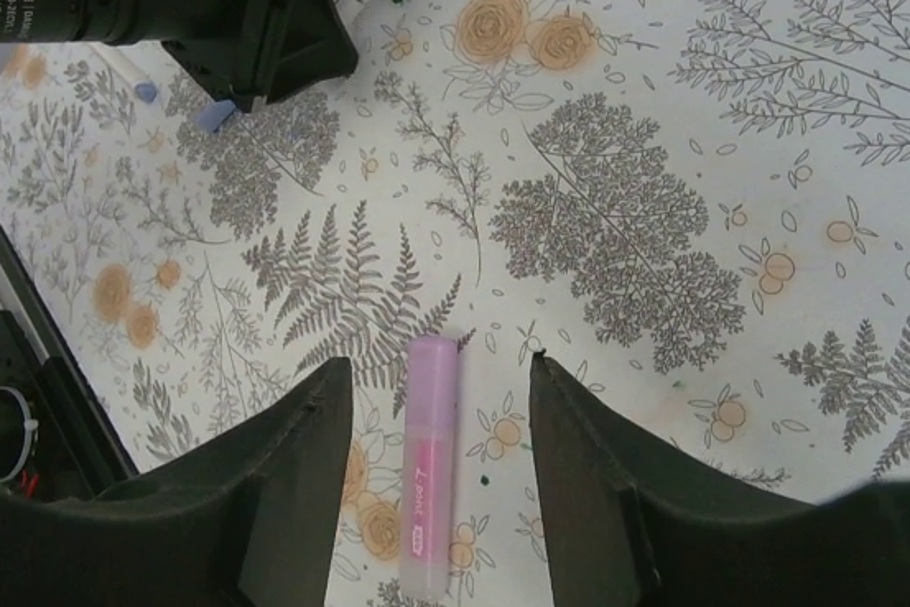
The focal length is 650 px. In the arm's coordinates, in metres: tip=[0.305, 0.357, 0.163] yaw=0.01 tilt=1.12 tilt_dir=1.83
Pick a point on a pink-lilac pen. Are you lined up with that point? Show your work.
Pink-lilac pen: pixel (430, 466)
Spot straight below the gripper: (602, 389)
Error right in the image ≈ -0.075 m
Error up in the image ≈ -0.033 m
Image right, in the arm's axes = (cos(yaw), sin(yaw)) = (cos(0.01), sin(0.01)) = (1.000, 0.010)
Image up, in the arm's axes = (-sin(yaw), cos(yaw)) = (-0.010, 1.000)
Move = error right · image right + error up · image up = -0.075 · (1.000, 0.010) + (-0.033) · (-0.010, 1.000) = (-0.075, -0.034) m
Goal = tip + move = (0.305, 0.357) + (-0.075, -0.034) = (0.230, 0.323) m
Length of the move = √((-0.075)² + (-0.034)²) = 0.082 m
Lined up (within 0.02 m)? 0.082 ≥ 0.02, so no
